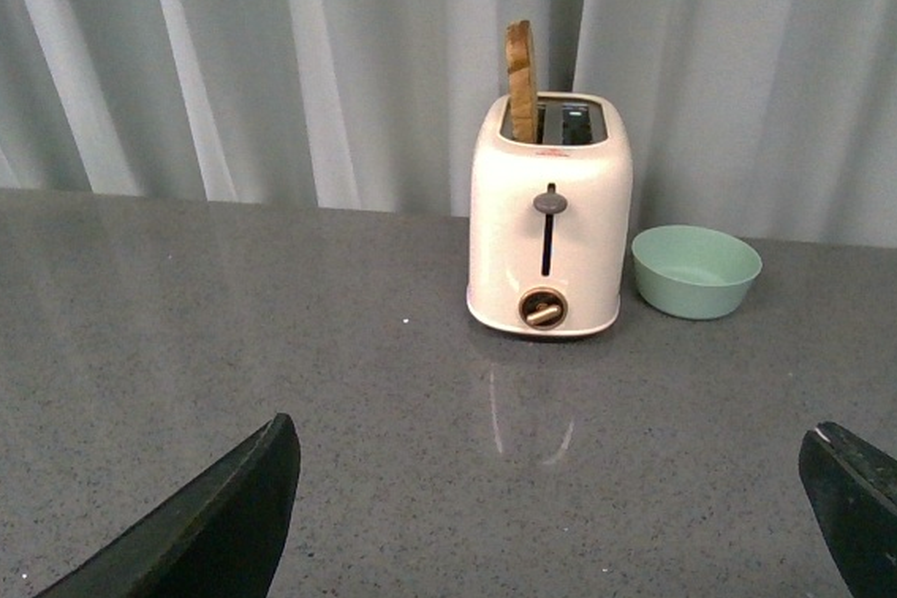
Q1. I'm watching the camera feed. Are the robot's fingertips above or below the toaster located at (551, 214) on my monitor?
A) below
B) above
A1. A

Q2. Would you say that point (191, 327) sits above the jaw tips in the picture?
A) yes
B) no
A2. A

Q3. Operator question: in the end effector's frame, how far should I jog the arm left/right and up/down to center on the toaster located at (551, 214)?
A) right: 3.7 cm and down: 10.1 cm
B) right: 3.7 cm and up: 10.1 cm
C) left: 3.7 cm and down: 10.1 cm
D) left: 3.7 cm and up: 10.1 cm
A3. A

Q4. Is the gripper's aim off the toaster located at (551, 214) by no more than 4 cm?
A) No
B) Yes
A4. A

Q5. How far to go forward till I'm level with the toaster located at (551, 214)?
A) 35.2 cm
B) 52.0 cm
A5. A

